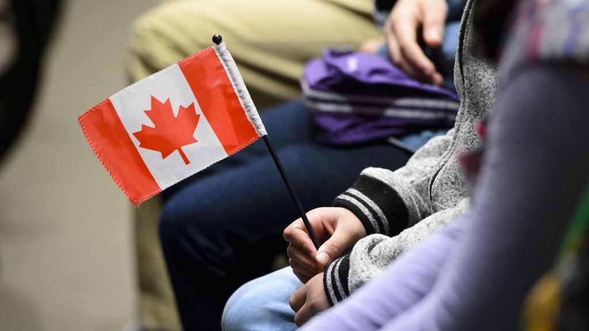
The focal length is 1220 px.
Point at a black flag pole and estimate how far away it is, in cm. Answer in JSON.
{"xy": [283, 173], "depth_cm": 114.6}
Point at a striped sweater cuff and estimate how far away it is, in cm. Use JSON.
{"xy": [375, 206], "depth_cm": 115.8}
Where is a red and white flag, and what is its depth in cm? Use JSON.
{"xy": [173, 124], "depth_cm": 114.1}
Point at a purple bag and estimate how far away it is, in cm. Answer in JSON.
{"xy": [370, 99], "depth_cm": 143.3}
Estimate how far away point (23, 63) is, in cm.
192.7
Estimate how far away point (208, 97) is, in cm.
114.1
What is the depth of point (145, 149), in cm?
114.9
